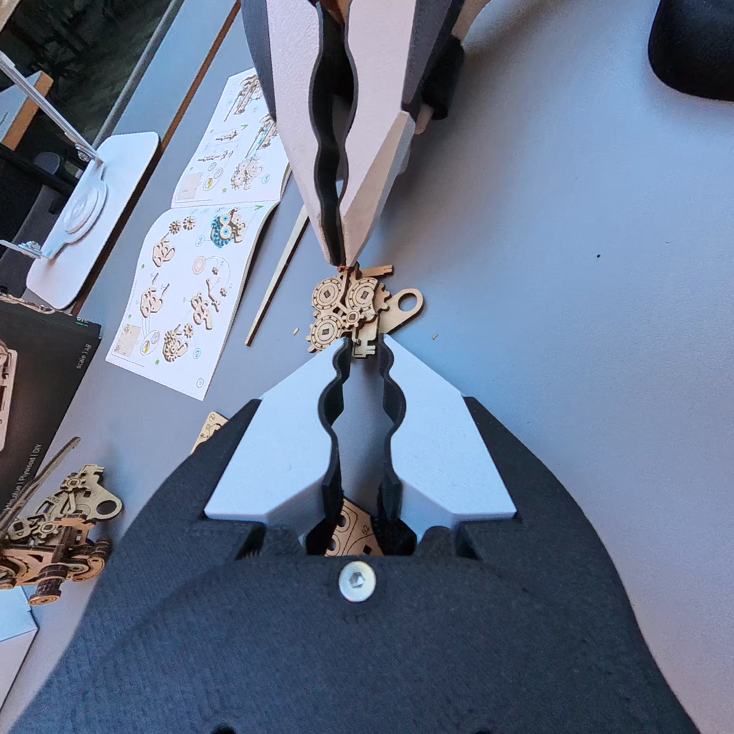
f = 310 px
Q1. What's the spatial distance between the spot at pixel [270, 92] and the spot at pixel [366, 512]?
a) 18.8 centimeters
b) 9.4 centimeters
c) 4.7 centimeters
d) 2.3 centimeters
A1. a

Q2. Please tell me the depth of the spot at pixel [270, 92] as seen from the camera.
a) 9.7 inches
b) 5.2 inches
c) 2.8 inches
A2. b

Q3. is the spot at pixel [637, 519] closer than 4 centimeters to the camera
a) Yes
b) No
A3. b

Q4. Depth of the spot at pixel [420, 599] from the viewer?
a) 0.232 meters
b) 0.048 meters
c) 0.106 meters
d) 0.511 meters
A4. b

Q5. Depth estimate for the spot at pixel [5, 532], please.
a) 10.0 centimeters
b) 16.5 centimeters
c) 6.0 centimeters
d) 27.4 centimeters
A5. b

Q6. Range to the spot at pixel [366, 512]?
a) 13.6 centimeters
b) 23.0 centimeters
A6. a

